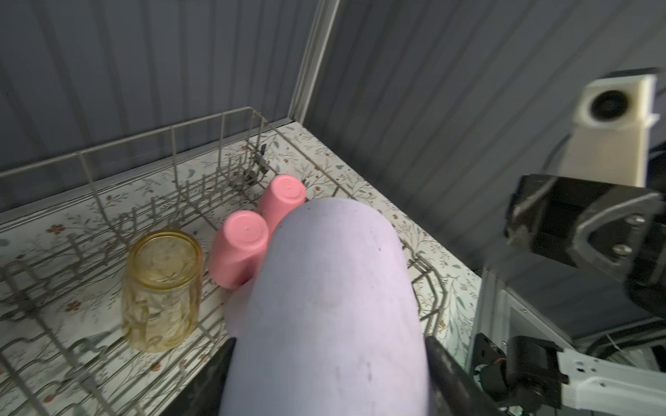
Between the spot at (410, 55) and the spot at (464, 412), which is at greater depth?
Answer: the spot at (410, 55)
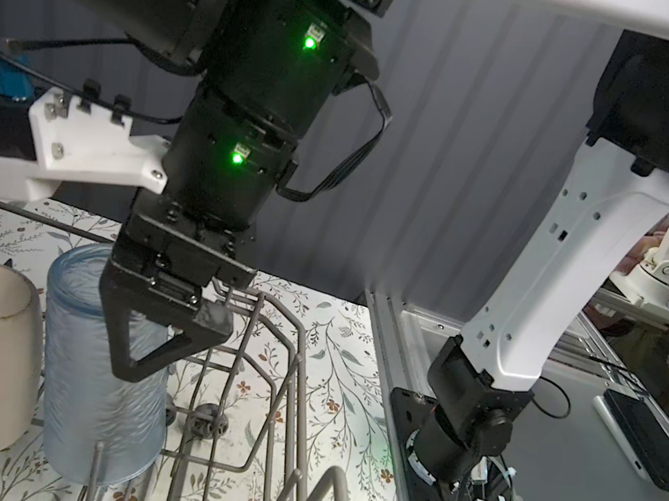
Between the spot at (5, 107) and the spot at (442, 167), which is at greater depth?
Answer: the spot at (442, 167)
